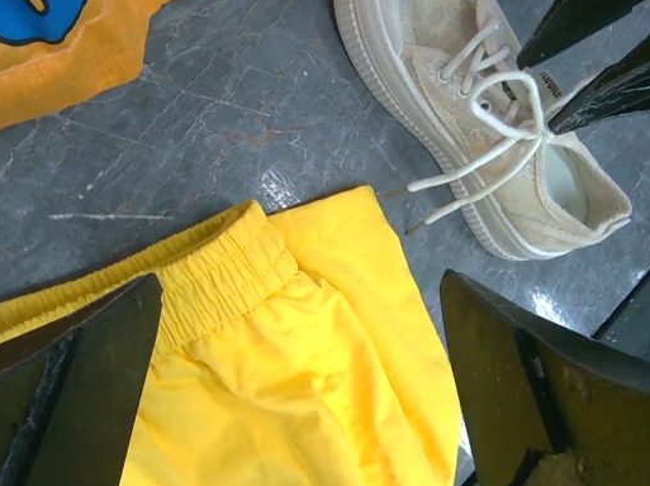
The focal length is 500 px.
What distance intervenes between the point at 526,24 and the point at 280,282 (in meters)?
0.29

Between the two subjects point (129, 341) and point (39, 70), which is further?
point (39, 70)

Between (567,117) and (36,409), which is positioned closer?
(36,409)

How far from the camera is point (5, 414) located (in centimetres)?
7.2

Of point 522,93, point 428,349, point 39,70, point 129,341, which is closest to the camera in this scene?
point 129,341

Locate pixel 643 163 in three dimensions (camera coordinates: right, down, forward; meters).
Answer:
(0.283, -0.071, 0.448)

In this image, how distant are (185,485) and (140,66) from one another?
0.775 ft

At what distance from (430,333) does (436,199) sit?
97mm

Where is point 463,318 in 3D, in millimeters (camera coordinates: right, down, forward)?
(36, 20, 132)

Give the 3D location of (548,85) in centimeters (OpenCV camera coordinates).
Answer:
(14.3, -10.2, 31.9)

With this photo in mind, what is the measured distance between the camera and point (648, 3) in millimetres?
443

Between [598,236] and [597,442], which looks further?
[598,236]

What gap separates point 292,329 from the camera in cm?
29.7

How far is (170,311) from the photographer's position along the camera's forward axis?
0.26 m

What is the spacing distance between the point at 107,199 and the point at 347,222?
0.480ft

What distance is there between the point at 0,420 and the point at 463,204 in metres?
0.33

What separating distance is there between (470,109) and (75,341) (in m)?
0.27

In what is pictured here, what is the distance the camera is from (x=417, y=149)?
0.36m

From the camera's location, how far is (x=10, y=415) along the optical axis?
7.3 cm

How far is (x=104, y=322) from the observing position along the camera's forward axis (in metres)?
0.11

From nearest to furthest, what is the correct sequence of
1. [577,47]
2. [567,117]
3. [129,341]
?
[129,341] → [567,117] → [577,47]

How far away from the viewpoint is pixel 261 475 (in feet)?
1.01

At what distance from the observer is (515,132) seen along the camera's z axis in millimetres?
300
